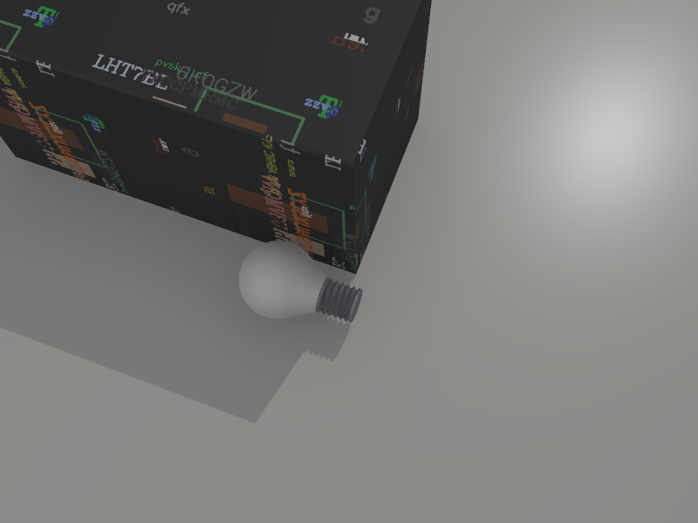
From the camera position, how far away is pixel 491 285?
302 mm

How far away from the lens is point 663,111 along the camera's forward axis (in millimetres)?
327

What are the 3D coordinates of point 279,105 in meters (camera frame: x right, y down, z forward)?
(-0.019, -0.042, 0.239)

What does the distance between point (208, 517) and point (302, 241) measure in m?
0.092

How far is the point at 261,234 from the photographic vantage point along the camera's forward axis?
0.991 feet

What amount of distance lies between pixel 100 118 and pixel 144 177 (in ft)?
0.111

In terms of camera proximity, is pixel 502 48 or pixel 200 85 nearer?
pixel 200 85

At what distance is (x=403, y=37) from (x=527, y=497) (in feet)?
0.471

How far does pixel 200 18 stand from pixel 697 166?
0.600 feet

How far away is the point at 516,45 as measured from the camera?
33.8 centimetres

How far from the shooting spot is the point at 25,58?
246 mm

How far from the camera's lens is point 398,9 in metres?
0.251

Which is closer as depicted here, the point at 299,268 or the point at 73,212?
the point at 299,268

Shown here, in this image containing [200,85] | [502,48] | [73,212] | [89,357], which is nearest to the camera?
[200,85]

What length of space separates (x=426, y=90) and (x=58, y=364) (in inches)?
6.42

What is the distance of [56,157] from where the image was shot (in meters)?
0.307

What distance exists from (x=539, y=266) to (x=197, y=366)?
120mm

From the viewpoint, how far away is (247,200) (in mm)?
279

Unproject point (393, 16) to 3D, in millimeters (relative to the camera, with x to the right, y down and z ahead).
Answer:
(12, -69, 250)

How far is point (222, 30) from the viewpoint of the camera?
0.815 ft

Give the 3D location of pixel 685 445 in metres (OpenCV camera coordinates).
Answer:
(0.106, 0.058, 0.280)

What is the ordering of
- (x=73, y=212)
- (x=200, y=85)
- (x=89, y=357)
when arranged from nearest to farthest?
1. (x=200, y=85)
2. (x=89, y=357)
3. (x=73, y=212)

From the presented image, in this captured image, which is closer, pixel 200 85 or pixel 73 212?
pixel 200 85
